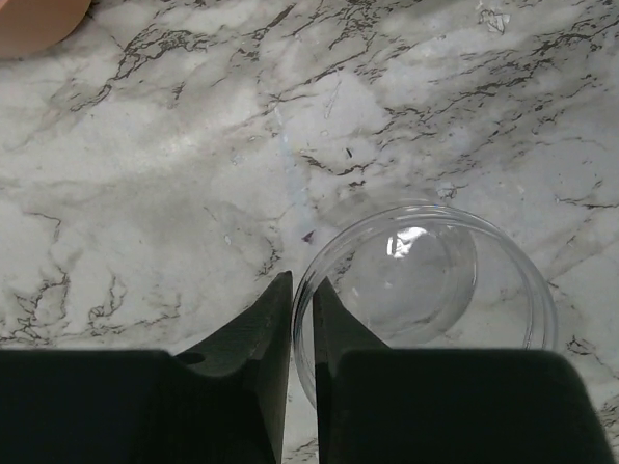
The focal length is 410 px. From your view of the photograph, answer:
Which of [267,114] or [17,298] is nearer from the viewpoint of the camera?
[267,114]

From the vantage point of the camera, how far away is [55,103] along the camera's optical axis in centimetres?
17.8

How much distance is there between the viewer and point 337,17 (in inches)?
6.36

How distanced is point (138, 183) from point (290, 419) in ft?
0.46

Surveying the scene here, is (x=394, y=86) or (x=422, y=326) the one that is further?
(x=422, y=326)

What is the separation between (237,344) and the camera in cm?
8.5

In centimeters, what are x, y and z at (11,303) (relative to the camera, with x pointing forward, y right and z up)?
(20.4, -14.8, -3.6)

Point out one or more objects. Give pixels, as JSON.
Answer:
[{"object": "clear jar", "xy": [432, 279]}]

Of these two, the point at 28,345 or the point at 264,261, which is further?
the point at 28,345

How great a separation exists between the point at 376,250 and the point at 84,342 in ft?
0.50

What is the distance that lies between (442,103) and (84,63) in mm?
151

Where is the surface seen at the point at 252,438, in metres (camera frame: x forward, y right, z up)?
(0.087, -0.012, -0.044)

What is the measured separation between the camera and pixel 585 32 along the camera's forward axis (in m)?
0.16

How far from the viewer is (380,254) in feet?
0.60

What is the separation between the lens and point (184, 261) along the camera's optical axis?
7.57 inches

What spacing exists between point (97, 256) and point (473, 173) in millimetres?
176

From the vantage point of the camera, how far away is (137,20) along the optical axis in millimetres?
167

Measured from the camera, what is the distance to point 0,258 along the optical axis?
0.20 metres
